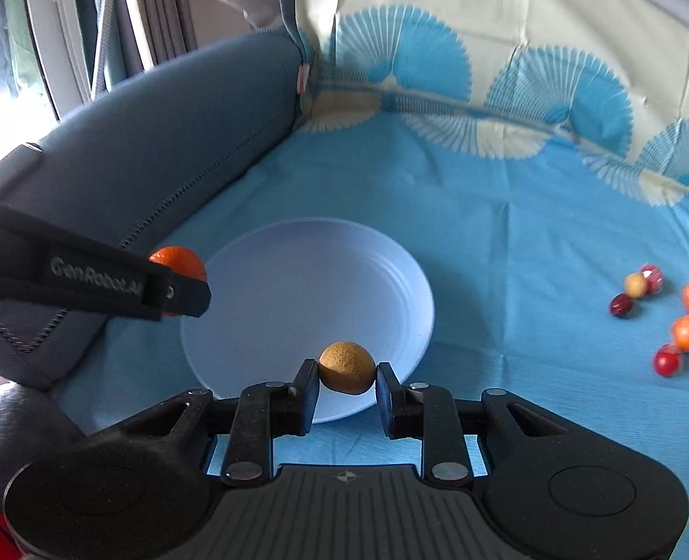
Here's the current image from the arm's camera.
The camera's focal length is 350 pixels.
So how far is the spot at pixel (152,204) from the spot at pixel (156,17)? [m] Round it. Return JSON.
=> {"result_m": 0.65}
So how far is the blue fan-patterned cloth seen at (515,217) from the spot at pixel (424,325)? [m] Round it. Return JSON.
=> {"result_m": 0.21}
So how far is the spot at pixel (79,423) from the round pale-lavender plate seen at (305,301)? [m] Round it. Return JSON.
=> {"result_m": 0.23}
